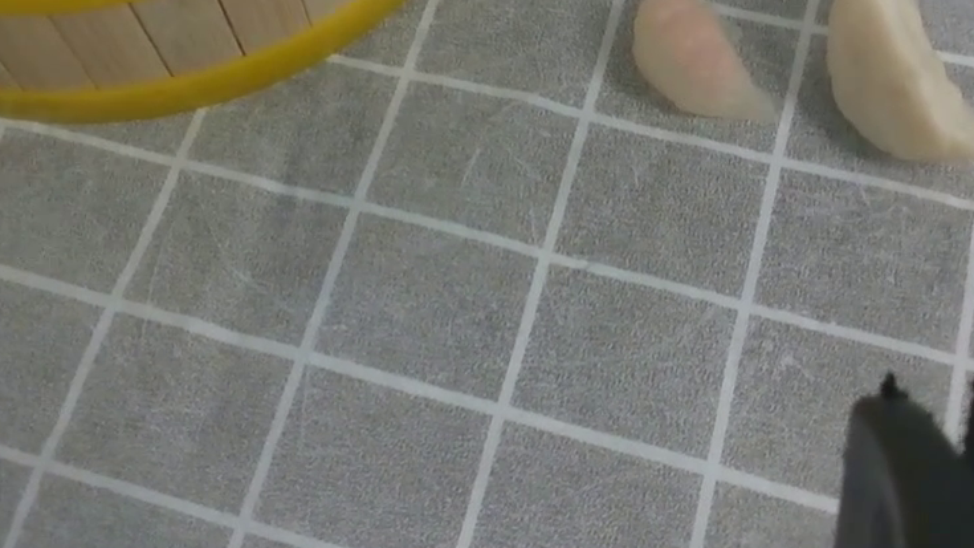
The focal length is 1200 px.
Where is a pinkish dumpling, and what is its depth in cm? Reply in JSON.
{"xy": [691, 68], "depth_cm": 29.6}
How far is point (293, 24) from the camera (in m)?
0.301
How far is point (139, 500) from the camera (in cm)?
27.4
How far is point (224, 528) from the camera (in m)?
0.271
